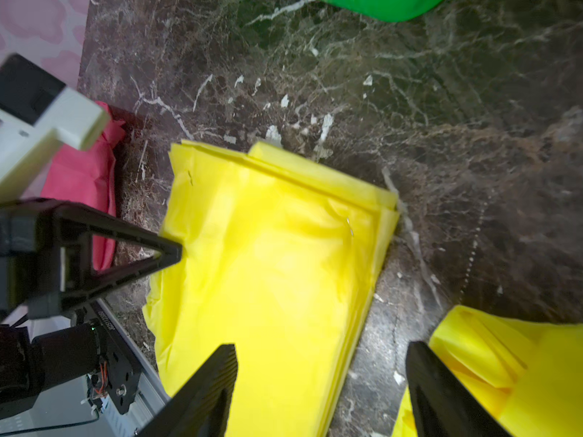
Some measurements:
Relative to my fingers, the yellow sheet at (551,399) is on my right.
